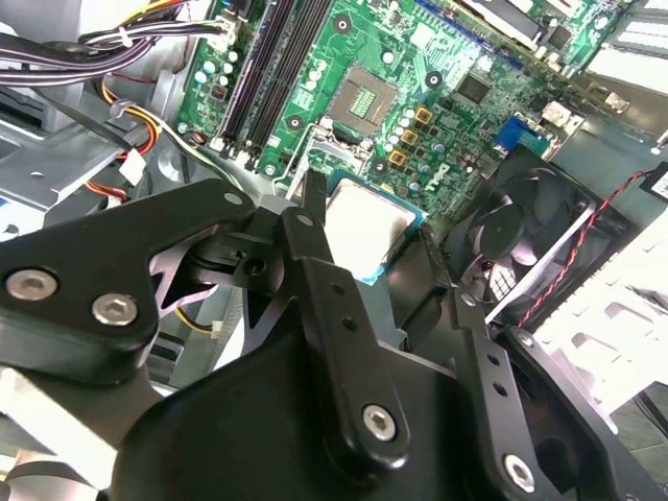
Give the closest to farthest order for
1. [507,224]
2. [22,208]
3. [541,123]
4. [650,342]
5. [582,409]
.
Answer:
[582,409]
[22,208]
[507,224]
[541,123]
[650,342]

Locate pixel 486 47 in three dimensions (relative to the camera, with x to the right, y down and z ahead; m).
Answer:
(0.104, -0.136, 0.276)

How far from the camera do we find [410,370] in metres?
0.087

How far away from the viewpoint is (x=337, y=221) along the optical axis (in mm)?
147

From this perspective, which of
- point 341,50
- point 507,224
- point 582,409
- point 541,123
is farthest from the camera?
point 541,123

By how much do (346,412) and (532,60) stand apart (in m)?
0.235

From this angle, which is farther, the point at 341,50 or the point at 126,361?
the point at 341,50

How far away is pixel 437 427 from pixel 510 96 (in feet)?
0.949

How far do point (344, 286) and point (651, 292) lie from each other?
0.456 m

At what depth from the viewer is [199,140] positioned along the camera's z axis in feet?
0.998

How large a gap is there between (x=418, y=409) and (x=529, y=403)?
4.6cm

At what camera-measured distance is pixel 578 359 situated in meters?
0.465

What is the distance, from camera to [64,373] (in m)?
0.063

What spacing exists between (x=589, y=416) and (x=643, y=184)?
153mm

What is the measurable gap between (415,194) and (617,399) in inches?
16.20

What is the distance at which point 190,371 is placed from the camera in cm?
26.6

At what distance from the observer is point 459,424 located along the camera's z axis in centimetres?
8.0

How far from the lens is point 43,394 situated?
2.38 inches

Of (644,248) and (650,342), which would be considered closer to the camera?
(644,248)

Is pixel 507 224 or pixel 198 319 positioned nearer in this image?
pixel 507 224

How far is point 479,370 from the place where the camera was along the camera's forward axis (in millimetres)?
87

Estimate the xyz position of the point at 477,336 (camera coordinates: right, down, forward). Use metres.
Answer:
(0.035, 0.021, 0.100)

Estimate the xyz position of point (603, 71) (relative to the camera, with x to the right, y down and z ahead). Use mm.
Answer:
(182, -119, 274)
